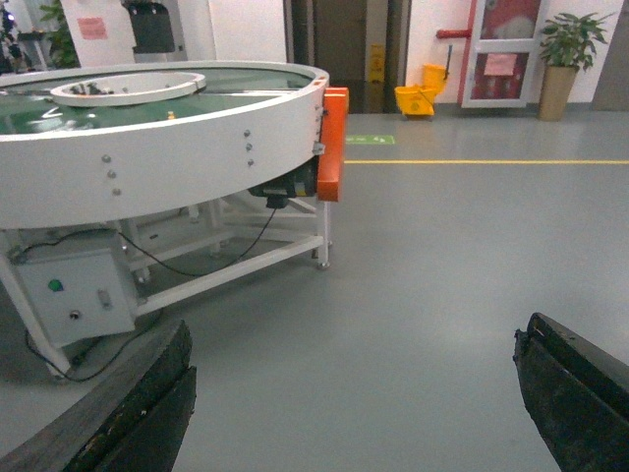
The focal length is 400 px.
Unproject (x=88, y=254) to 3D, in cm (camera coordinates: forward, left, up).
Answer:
(117.1, 69.0, -2.8)

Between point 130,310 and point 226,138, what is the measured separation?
65.6 cm

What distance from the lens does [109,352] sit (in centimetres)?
147.3

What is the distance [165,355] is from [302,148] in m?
1.34

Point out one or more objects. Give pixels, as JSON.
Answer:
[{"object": "potted plant", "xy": [562, 50]}]

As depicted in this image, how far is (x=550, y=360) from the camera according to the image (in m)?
0.09

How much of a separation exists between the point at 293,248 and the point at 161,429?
66.03 inches

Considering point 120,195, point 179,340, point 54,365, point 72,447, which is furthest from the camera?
point 54,365

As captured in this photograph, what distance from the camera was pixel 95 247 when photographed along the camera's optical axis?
119.1 cm

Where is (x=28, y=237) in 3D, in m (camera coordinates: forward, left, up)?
(1.221, 0.905, 0.022)

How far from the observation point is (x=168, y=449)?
0.10 meters

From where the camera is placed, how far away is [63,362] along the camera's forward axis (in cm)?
133.9

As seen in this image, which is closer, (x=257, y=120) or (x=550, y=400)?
(x=550, y=400)

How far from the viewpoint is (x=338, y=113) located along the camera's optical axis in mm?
1467

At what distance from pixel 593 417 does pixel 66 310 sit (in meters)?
1.44

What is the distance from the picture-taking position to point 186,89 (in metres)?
1.61

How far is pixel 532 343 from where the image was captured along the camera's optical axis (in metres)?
0.10

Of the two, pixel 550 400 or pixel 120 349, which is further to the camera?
pixel 120 349
